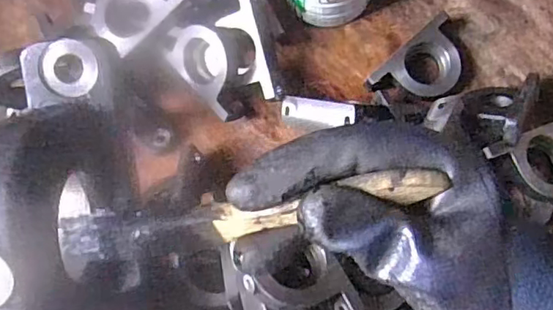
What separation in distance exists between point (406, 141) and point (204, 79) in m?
0.545

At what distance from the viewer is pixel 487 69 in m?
0.738

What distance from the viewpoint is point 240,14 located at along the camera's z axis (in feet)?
2.409

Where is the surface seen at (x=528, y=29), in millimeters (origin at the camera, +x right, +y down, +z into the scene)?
(360, -179, 753)

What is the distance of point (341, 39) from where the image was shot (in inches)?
30.77

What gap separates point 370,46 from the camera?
0.771 meters

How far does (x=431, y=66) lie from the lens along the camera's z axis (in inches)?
29.31

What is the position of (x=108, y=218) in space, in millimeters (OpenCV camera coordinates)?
(-72, 26, 259)

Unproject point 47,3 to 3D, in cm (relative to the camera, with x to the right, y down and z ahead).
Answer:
(-33.6, -22.9, 86.1)

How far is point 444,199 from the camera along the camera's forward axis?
9.00 inches

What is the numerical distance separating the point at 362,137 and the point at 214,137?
529 mm

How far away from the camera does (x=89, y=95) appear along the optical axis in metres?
0.261

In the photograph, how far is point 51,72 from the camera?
0.261 meters

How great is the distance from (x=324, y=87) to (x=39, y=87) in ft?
1.753

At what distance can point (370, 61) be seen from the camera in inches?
29.97
